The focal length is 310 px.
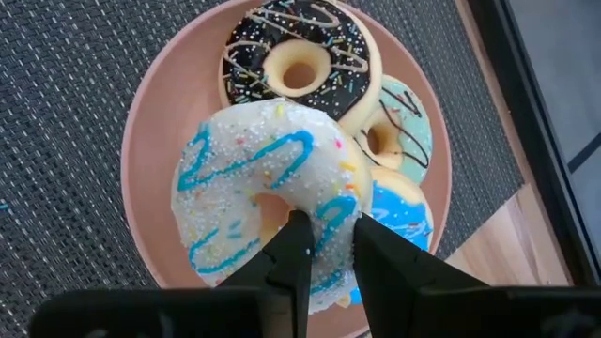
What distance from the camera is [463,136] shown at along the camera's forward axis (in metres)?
0.249

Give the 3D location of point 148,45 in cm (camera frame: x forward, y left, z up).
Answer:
(16.0, 8.1, 6.6)

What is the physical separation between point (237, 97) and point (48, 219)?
0.343ft

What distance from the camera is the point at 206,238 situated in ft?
0.355

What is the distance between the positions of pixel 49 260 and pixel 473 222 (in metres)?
0.281

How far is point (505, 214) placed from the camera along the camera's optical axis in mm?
267

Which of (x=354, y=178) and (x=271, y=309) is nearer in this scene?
(x=271, y=309)

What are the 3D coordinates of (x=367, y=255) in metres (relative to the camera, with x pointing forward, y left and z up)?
(0.085, -0.018, -0.024)

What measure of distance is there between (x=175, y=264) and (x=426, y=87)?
0.178m

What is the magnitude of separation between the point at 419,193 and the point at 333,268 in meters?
0.072

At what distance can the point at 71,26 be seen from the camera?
0.146 meters

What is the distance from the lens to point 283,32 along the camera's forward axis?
14.5 centimetres

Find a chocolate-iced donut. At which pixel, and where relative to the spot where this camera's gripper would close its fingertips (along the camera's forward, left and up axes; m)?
[300, 56], offset (0.038, 0.011, 0.074)

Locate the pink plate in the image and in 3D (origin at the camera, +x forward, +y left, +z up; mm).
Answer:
[154,122], at (142, 69, 23)

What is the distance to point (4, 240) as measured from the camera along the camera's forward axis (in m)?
0.134

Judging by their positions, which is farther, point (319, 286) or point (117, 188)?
point (117, 188)

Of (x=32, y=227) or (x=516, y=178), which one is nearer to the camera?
(x=32, y=227)

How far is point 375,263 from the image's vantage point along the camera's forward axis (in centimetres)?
7.9

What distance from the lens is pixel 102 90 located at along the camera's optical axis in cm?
15.1
